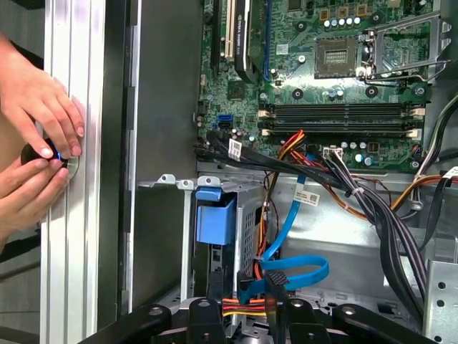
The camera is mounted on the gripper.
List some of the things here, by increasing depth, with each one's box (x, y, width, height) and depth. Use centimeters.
multicolored wire bundle: [222, 299, 44, 18], 19.7 cm
blue plastic drive bracket: [196, 188, 40, 58], 20.0 cm
blue flat cable: [238, 177, 91, 128], 20.5 cm
green motherboard: [195, 0, 238, 173], 31.5 cm

